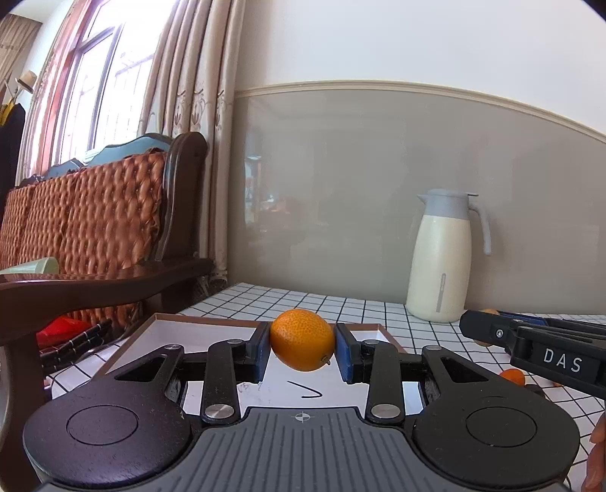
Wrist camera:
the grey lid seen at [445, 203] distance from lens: 50.0 cm
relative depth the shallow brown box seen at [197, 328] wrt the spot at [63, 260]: -30.1 cm
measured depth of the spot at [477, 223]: 59.3 cm
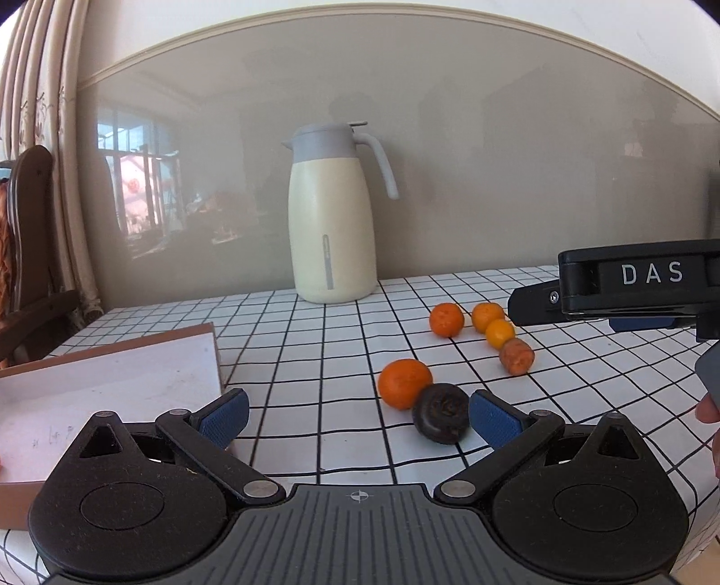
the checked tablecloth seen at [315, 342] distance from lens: 38.0 cm
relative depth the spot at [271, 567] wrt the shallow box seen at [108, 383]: -24.7 cm
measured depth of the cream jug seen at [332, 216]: 45.8 cm
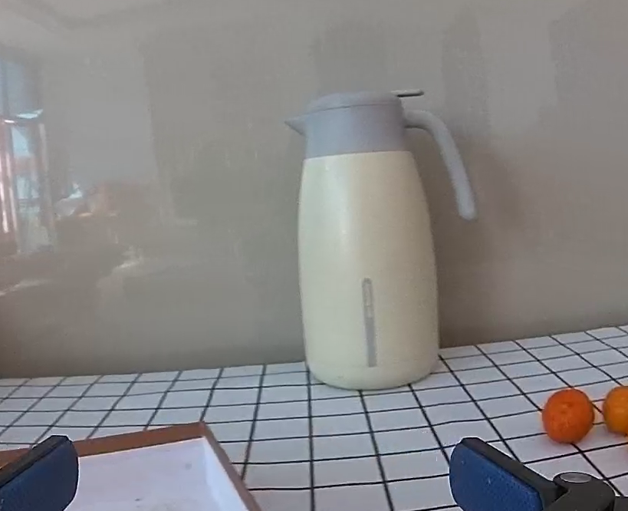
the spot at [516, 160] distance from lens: 63.1 cm
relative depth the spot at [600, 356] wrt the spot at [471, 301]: -11.2 cm
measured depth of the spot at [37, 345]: 64.6 cm
